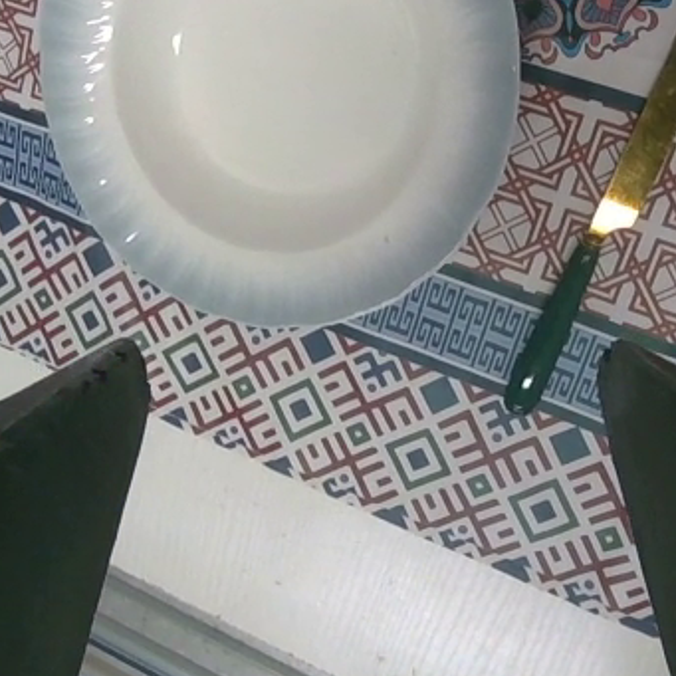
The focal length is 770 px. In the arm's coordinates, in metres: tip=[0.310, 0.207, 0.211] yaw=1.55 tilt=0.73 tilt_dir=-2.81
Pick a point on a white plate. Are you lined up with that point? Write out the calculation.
White plate: pixel (280, 40)
Where the gripper would land if it went straight down: (512, 217)
Offset right in the image ≈ -0.101 m
Offset up in the image ≈ 0.074 m
Image right, in the arm's axes = (cos(yaw), sin(yaw)) = (cos(1.55), sin(1.55)) = (0.021, 1.000)
Image up, in the arm's axes = (-sin(yaw), cos(yaw)) = (-1.000, 0.021)
Move = offset right × image right + offset up × image up = -0.101 × (0.021, 1.000) + 0.074 × (-1.000, 0.021) = (-0.076, -0.099) m
Goal = tip + move = (0.310, 0.207) + (-0.076, -0.099) = (0.234, 0.108) m
Length of the move = √((-0.076)² + (-0.099)²) = 0.125 m
Lined up (within 0.02 m)? 0.125 ≥ 0.02, so no
